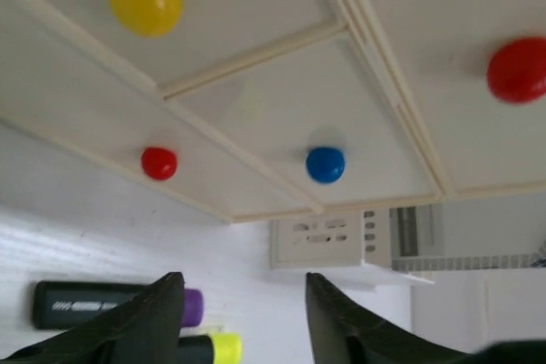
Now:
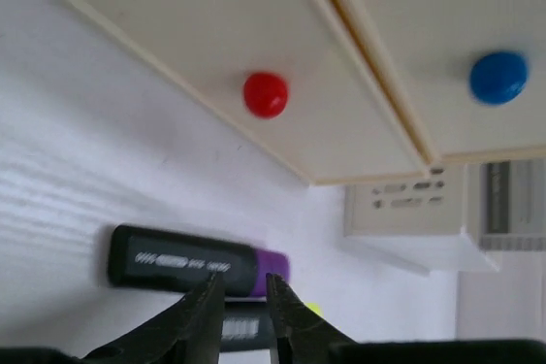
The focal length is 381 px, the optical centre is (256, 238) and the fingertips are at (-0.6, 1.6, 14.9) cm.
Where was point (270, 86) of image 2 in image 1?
[161, 157]
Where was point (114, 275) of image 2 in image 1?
[37, 320]
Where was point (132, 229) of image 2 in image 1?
[50, 283]
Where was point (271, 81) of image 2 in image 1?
[161, 153]
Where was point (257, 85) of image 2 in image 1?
[150, 157]
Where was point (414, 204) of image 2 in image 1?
[325, 240]
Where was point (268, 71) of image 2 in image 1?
[158, 146]
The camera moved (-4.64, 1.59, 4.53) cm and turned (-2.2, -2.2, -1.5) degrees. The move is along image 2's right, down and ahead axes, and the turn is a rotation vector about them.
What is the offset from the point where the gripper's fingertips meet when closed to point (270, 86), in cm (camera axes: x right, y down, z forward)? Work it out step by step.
Same point in image 1: (161, 157)
Lens distortion: small
With the camera's turn undone = (161, 157) rotated by (2.2, 2.2, 1.5) degrees = (178, 140)
Shift in x = 178 - 270 = -92 px
Pixels from centre = 178 - 256 = -78 px
Depth = (focal length * move right - pixels from centre * move ahead) / shift = (381 * (-4.64) - (-78) * 4.53) / (-92) = (-1767.84 - (-353.34)) / (-92) = -1414.5 / (-92) = 15.4 cm
Right of the camera = (x - centre x) * depth / focal length = (270 - 256) * 15.4 / 381 = 0.6 cm
Down from the camera = (y - centre y) * depth / focal length = (86 - 238) * 15.4 / 381 = -6.1 cm
From the fingertips = (right, down, depth) - fingertips = (0.6, -6.1, 15.4) - (-0.6, 1.6, 14.9) = (1.2, -7.7, 0.5) cm
Between the fingers? no
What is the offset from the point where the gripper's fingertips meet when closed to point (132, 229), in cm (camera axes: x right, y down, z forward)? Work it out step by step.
Same point in image 1: (50, 283)
Lens distortion: small
With the camera's turn undone = (50, 283) rotated by (2.2, 2.2, 1.5) degrees = (68, 262)
Shift in x = 68 - 132 = -64 px
Pixels from centre = 68 - 256 = -188 px
Depth = (focal length * move right - pixels from centre * move ahead) / shift = (381 * (-4.64) - (-188) * 4.53) / (-64) = (-1767.84 - (-851.64)) / (-64) = -916.2 / (-64) = 14.3 cm
Right of the camera = (x - centre x) * depth / focal length = (132 - 256) * 14.3 / 381 = -4.7 cm
Down from the camera = (y - centre y) * depth / focal length = (229 - 238) * 14.3 / 381 = -0.3 cm
From the fingertips = (right, down, depth) - fingertips = (-4.7, -0.3, 14.3) - (-0.6, 1.6, 14.9) = (-4.1, -1.9, -0.6) cm
Between the fingers? maybe
